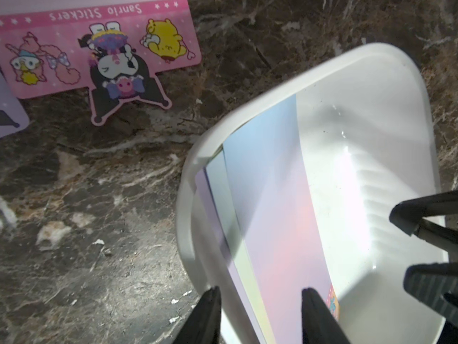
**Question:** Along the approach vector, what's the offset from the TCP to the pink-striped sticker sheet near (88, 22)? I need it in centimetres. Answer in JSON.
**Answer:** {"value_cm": 7.8}

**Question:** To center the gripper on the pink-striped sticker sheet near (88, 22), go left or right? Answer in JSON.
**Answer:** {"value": "left"}

